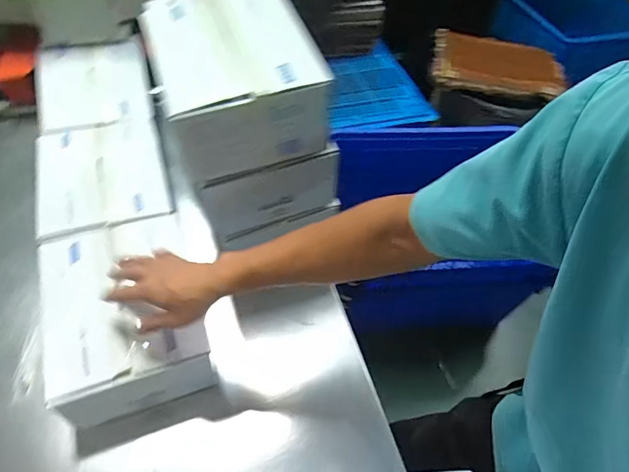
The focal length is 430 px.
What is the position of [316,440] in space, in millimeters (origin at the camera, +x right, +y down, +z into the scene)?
(3, 280, 593)

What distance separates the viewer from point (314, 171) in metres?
0.642

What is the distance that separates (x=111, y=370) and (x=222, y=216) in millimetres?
256

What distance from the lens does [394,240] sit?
16.73 inches

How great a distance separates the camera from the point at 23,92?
3.008 feet

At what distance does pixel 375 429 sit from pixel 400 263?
28.0 cm

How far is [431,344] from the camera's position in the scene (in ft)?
4.425

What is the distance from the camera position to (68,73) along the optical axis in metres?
0.826

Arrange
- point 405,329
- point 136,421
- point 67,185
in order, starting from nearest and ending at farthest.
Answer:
point 136,421, point 67,185, point 405,329

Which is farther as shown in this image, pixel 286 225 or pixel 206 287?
pixel 286 225

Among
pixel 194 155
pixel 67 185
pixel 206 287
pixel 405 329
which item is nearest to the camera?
pixel 206 287

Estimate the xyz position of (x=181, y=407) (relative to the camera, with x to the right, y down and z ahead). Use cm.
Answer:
(-18.5, 23.9, 60.3)

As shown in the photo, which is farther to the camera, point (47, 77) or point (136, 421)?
point (47, 77)

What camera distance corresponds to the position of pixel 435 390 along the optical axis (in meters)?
1.368

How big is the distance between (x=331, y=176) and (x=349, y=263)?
256 millimetres

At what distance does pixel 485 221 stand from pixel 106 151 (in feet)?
2.137

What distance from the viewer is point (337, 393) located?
62.9 centimetres

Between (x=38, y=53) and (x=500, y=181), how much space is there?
924 millimetres

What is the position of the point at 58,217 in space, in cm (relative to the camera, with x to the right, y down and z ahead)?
(-38.8, -2.8, 65.6)

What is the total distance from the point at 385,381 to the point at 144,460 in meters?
0.968

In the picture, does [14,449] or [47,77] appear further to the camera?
[47,77]

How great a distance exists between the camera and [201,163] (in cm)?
54.8

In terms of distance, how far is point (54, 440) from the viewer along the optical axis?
59.5 centimetres
